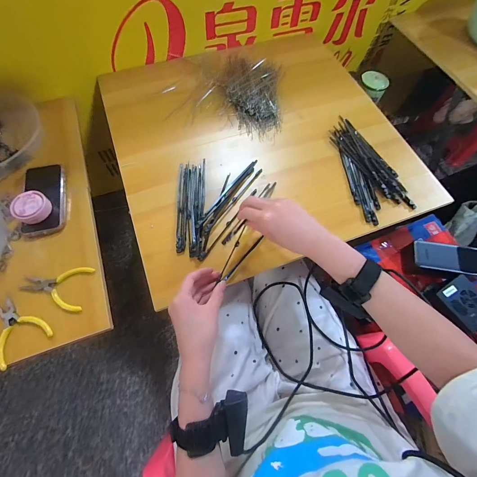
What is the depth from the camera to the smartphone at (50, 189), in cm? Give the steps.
Opposite edges: (43, 166), (43, 235)
Actual size across the view ≈ 13.6 cm
Size in the image = 235 - 166 = 69 px
Focal length ≈ 260 px
Distance = focal length × actual size / size in the image = 260 × 13.6 / 69 = 51.2 cm
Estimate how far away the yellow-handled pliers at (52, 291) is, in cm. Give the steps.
Opposite edges: (20, 289), (95, 270)
Actual size across the view ≈ 13.4 cm
Size in the image = √((95 - 20)² + (289 - 270)²) = 77 px
Distance = focal length × actual size / size in the image = 260 × 13.4 / 77 = 45.2 cm
